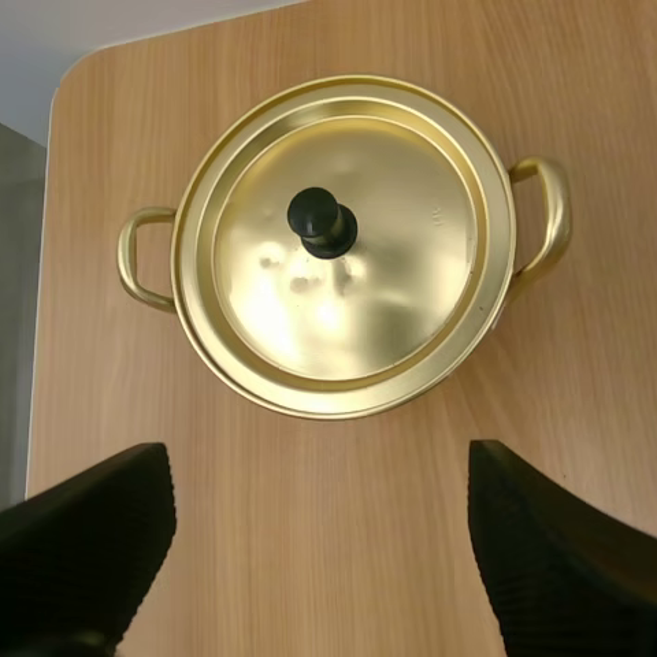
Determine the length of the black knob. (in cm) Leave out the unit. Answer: 3.4
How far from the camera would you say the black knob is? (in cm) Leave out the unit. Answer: 22.5
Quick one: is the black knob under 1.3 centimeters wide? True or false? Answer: false
